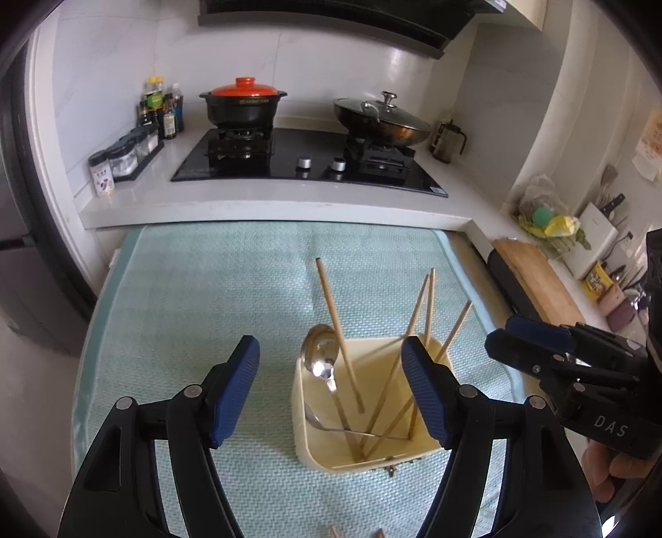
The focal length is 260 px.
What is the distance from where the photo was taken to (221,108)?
0.52 meters

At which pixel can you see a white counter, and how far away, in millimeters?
[248, 206], 490 millimeters

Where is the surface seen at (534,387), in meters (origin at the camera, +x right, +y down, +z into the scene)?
(0.421, 0.232, 0.356)

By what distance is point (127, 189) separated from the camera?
0.46 metres

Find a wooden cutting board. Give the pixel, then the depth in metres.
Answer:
[537,277], 0.468 metres

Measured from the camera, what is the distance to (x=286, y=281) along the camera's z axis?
43.6 cm

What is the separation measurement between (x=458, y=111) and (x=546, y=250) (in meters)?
0.69

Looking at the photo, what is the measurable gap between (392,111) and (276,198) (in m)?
0.46

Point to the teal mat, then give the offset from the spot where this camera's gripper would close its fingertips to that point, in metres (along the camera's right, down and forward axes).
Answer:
(198, 289), offset (-0.218, -0.008, 0.259)

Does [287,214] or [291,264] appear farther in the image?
[287,214]

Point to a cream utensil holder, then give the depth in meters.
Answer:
(314, 438), 0.271 meters

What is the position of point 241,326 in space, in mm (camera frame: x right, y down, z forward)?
(-131, 79, 364)

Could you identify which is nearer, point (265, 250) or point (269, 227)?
point (265, 250)

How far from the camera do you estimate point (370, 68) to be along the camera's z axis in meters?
0.74

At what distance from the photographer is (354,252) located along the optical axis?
511mm

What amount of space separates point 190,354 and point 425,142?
116.5 cm

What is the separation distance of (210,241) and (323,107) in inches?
28.93

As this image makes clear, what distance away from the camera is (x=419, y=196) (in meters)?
0.63

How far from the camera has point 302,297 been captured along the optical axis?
422mm

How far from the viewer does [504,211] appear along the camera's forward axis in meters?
0.72

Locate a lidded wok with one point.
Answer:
[381,120]

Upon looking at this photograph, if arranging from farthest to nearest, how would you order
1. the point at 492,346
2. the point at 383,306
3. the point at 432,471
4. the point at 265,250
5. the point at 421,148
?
the point at 421,148 → the point at 265,250 → the point at 383,306 → the point at 432,471 → the point at 492,346

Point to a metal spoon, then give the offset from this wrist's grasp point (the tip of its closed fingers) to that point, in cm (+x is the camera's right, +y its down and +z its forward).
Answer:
(320, 355), offset (-0.7, 3.8, 8.9)
